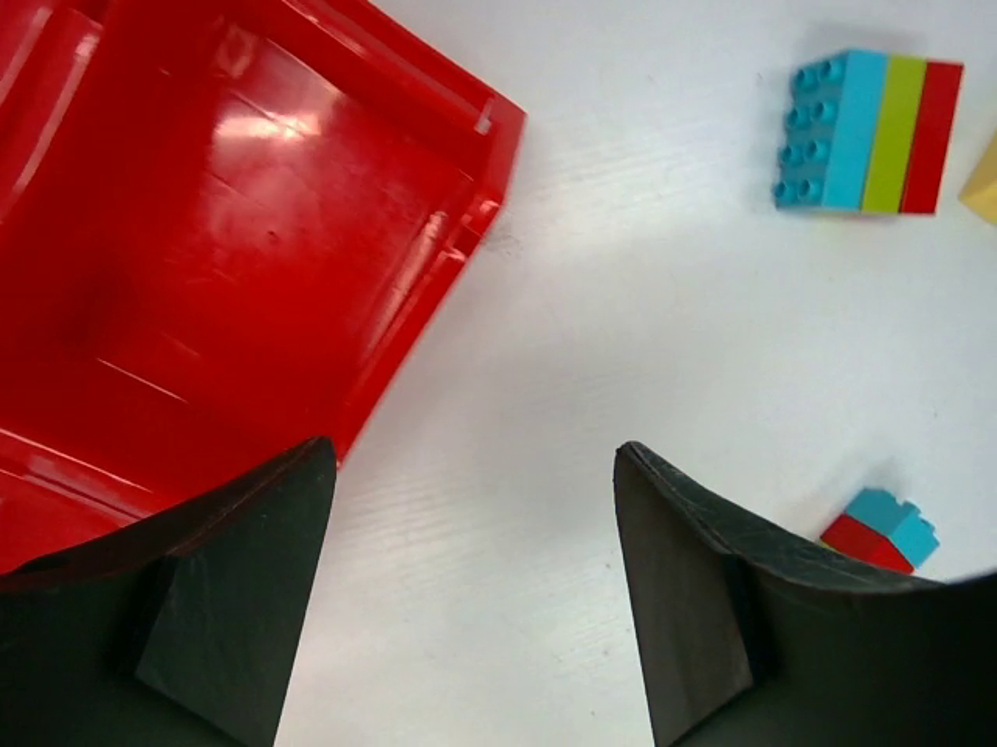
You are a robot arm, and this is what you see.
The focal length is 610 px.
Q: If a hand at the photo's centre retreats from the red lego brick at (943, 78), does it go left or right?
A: left
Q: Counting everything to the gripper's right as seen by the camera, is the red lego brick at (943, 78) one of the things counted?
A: yes
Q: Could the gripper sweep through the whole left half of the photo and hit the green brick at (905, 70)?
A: no
